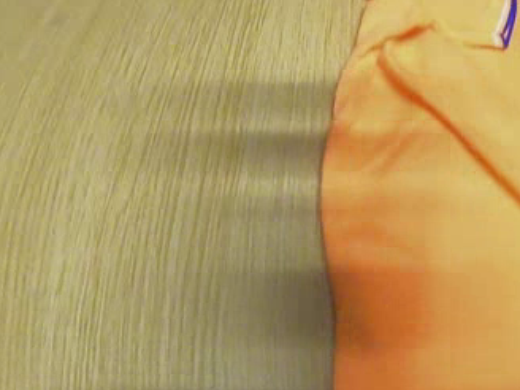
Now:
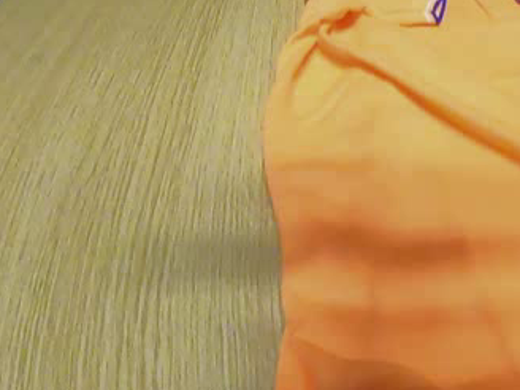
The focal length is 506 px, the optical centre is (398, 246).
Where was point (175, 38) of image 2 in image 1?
[217, 23]
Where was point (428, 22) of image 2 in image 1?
[495, 47]
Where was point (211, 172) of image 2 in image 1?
[262, 215]
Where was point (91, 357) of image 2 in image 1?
out of view
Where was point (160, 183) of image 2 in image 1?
[208, 221]
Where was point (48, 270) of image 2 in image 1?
[92, 308]
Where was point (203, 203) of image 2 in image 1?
[255, 254]
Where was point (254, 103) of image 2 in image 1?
[307, 131]
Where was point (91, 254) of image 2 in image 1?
[138, 297]
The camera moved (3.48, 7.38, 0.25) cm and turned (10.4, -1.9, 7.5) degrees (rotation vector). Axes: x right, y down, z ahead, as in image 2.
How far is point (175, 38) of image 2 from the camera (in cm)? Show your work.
Same point in image 1: (217, 23)
Lens distortion: too large to triangulate
Depth ≈ 30.5 cm
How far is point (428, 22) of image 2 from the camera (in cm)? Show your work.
Same point in image 1: (495, 47)
Lens distortion: too large to triangulate
Depth ≈ 30.3 cm
